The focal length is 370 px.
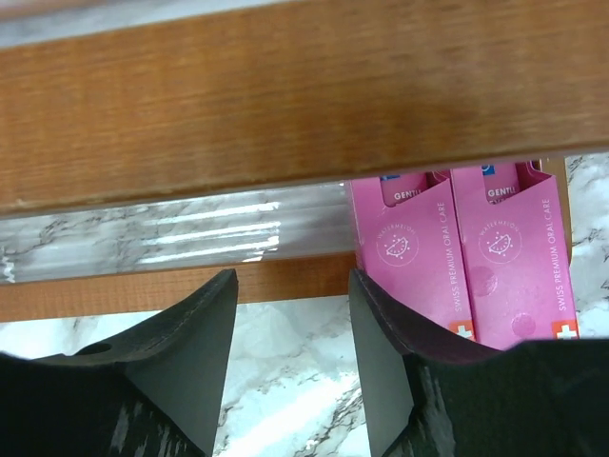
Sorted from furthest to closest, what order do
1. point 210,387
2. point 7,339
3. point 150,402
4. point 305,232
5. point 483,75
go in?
1. point 7,339
2. point 305,232
3. point 210,387
4. point 150,402
5. point 483,75

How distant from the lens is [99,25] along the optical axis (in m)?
0.198

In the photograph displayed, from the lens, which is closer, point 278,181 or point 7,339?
point 278,181

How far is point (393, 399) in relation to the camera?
77 millimetres

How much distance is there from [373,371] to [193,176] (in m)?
0.078

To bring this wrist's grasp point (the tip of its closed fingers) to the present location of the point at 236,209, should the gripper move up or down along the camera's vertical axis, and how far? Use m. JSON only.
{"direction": "up", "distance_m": 0.031}

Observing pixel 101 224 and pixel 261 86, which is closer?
pixel 261 86

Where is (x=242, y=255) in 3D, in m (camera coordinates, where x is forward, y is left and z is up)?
(0.203, 0.035, -0.014)

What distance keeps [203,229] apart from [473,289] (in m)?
0.138

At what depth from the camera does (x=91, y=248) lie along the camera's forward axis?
0.211m

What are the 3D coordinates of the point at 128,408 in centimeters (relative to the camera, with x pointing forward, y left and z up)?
(6.1, 2.9, -2.9)

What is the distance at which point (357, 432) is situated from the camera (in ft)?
0.663

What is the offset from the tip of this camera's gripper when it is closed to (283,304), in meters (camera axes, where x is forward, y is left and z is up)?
(0.054, 0.007, -0.020)

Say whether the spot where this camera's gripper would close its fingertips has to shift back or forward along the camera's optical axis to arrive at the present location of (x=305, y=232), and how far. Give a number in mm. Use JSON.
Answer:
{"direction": "forward", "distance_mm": 50}

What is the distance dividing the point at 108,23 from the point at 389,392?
8.87 inches

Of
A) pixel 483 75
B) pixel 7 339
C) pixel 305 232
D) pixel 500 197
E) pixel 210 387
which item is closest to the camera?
pixel 483 75

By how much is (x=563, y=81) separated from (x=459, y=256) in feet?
0.344

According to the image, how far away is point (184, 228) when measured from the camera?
8.08 inches

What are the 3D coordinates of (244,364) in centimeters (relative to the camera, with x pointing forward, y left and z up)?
(20.7, 3.5, -7.4)

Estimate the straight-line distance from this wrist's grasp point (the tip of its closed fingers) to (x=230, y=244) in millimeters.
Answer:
66

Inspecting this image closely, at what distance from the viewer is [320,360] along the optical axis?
7.96 inches

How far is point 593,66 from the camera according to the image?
38 millimetres

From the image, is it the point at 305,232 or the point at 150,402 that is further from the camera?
the point at 305,232

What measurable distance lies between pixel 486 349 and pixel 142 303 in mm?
164

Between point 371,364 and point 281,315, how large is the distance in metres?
0.106

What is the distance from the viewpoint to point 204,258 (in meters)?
0.205

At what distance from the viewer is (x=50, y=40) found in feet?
0.141
